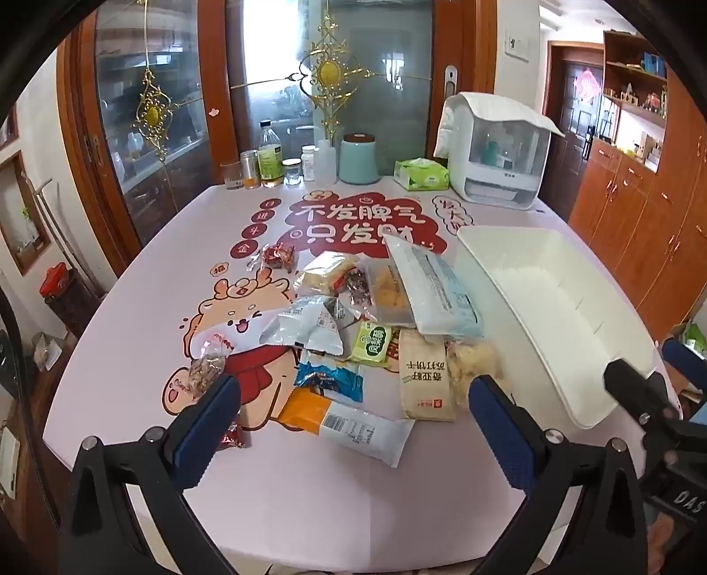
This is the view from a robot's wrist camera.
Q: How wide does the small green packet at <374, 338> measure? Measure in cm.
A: Somewhere near 3.7 centimetres.
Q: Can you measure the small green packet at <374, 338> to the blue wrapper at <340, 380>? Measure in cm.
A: Approximately 7.2 centimetres.
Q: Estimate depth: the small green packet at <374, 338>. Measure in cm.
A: I'd say 32.0 centimetres.
